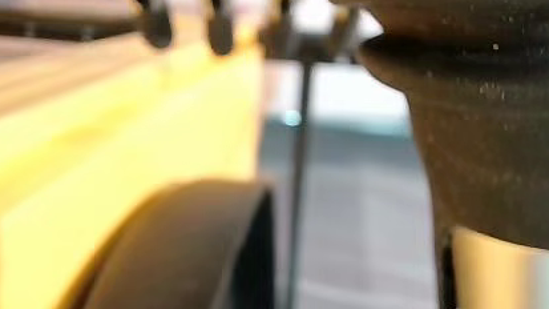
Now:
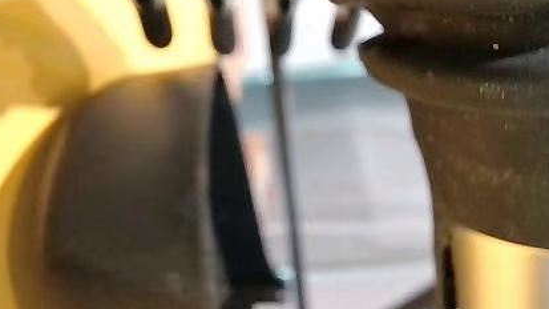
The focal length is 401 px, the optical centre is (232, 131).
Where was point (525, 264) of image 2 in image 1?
on the gripper
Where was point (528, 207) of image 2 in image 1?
on the gripper
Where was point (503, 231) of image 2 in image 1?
on the gripper
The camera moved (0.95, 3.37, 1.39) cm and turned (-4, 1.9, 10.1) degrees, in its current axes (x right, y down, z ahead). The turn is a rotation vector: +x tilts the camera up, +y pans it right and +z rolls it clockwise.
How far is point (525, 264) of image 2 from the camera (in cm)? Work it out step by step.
Match in image 1: it moves with the camera, so can't triangulate
Depth by eye: about 4.7 cm
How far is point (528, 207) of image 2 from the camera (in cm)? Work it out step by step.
Match in image 1: it moves with the camera, so can't triangulate
Depth by eye: about 4.6 cm
